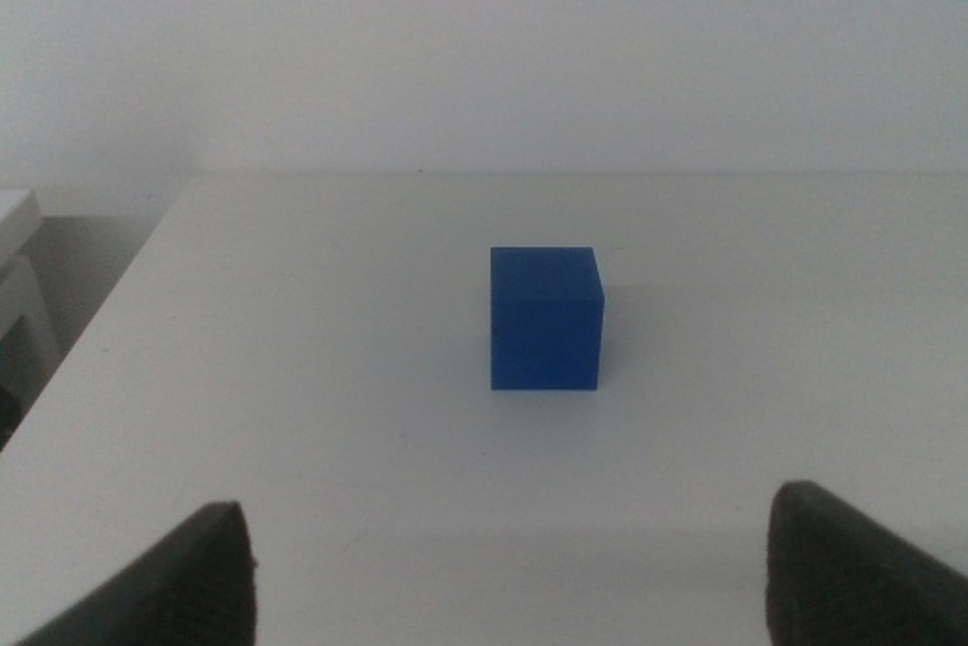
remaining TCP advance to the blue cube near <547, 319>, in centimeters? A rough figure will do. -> Estimated 25 centimeters.
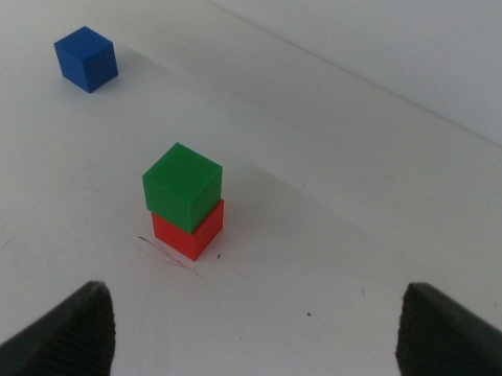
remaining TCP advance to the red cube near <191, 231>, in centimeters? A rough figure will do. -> Estimated 30 centimeters.
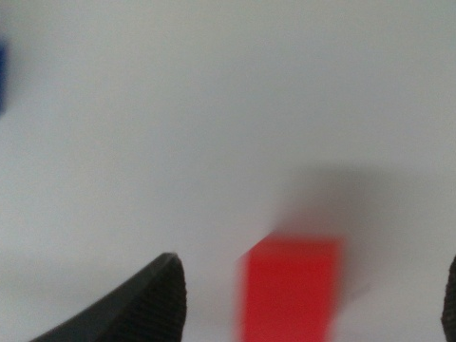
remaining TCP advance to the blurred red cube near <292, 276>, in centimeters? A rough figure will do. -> Estimated 11 centimeters.
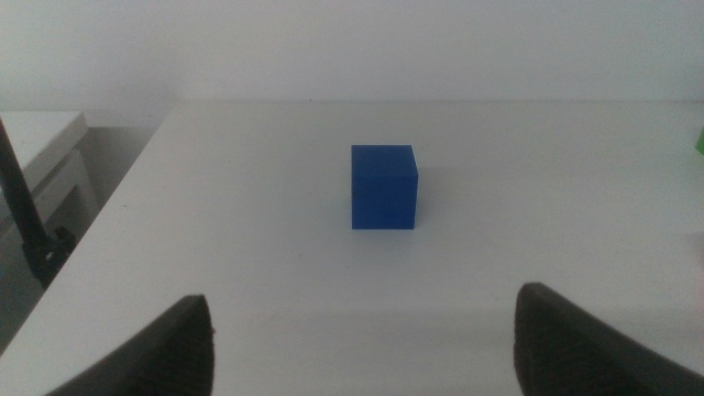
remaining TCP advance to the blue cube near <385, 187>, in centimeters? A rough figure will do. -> Estimated 25 centimeters.
